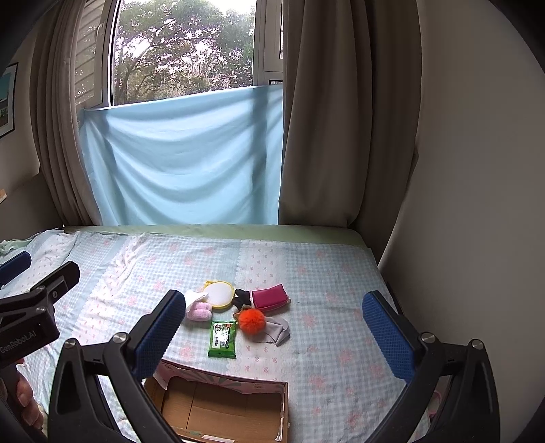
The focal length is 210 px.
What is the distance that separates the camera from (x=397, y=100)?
1.916ft

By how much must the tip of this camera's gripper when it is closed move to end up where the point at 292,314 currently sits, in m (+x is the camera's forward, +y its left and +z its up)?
(0.455, -0.058, -0.205)

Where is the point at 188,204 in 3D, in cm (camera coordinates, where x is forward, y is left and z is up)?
(109.6, 46.8, 15.5)

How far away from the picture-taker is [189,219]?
3.770ft

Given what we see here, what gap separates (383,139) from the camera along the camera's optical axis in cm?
69.0

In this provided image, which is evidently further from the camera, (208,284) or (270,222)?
(270,222)

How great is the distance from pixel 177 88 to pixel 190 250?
77.5 cm

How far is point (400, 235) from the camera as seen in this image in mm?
817

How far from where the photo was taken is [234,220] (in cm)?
117.3

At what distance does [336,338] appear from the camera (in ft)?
1.672

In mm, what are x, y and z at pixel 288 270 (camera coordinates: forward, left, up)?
(723, -57, -132)

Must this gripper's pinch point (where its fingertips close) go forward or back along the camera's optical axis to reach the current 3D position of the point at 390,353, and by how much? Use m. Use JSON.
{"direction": "back", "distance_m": 0.053}

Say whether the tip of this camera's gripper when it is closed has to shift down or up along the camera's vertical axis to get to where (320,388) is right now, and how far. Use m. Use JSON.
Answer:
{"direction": "down", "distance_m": 0.344}

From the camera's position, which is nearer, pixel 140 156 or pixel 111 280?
pixel 111 280

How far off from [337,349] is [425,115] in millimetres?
888

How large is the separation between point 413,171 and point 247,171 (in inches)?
30.85

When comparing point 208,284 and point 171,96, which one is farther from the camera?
point 171,96

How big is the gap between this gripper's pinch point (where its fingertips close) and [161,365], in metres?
0.444

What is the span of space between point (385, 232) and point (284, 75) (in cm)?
82.1

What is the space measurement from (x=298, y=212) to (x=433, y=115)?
72.4 cm

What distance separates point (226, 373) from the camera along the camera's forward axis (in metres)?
0.431

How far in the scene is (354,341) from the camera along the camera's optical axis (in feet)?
1.629

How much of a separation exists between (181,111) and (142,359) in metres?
1.050

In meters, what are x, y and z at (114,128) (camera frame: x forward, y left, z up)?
(0.794, 0.865, 0.569)

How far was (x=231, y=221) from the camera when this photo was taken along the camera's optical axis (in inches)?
46.27
